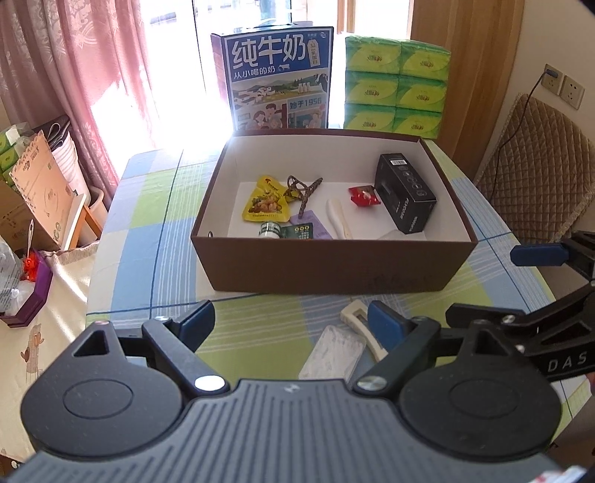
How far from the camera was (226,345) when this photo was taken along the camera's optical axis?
331mm

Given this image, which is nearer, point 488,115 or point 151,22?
point 488,115

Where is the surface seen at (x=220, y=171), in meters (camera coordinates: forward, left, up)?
(0.399, 0.107, 0.100)

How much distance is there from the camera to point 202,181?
54.0 centimetres

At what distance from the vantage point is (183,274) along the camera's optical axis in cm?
39.9

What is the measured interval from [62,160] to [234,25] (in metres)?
1.32

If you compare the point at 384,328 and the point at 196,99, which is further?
the point at 196,99

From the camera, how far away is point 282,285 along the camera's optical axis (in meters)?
0.36

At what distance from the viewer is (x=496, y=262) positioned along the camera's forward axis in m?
0.40

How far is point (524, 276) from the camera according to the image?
0.37 meters

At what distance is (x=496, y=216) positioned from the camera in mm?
469

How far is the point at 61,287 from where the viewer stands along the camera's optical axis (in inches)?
26.52

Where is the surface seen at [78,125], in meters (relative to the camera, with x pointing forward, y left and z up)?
(1.066, 1.139, 0.597)

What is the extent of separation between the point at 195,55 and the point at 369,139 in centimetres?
129.4

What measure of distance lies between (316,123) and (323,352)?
0.48 m

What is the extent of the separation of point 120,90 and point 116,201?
103.2 centimetres

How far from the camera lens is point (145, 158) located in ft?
2.02

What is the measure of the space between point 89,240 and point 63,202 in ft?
0.98

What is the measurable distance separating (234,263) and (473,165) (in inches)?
42.88

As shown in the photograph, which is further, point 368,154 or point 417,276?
point 368,154

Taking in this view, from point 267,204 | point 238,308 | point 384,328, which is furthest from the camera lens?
point 267,204

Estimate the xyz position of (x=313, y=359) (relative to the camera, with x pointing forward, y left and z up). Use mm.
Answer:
(295, -24, -140)

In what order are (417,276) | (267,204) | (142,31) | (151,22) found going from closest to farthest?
(417,276), (267,204), (142,31), (151,22)
